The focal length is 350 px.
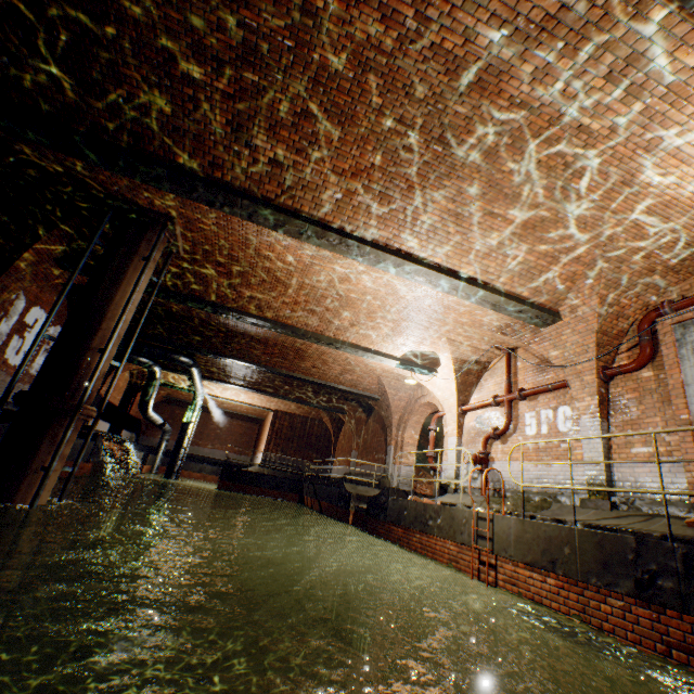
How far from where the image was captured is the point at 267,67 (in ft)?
14.9

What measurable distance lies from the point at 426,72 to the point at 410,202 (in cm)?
198

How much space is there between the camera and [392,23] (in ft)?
12.7

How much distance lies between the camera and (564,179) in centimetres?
528

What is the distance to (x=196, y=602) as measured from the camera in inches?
572

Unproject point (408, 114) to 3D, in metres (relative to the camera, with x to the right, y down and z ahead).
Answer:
(0.85, -3.21, 4.79)

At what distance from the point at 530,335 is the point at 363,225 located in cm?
527

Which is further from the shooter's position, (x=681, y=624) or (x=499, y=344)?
(x=499, y=344)

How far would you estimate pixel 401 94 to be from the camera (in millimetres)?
4574

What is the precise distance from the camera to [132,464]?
63.9 ft

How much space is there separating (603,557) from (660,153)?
17.9ft

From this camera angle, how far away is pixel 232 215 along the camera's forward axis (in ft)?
21.6

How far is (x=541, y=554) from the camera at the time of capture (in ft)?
18.0

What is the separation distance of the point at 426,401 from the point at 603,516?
28.1 feet

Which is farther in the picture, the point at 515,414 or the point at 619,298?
the point at 515,414

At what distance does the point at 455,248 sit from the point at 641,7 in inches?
149

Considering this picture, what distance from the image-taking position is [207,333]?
13.8 m

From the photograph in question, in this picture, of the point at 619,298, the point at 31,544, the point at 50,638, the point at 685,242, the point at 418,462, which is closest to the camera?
the point at 685,242

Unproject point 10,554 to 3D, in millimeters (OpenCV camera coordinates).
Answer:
(-5045, 3111, 5199)

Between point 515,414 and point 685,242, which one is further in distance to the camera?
point 515,414

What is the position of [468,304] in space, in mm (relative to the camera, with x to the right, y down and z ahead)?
(2947, -1035, 8383)

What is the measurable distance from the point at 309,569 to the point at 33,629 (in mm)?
9983

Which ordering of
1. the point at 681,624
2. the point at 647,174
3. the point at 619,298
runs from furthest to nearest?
the point at 619,298 → the point at 647,174 → the point at 681,624
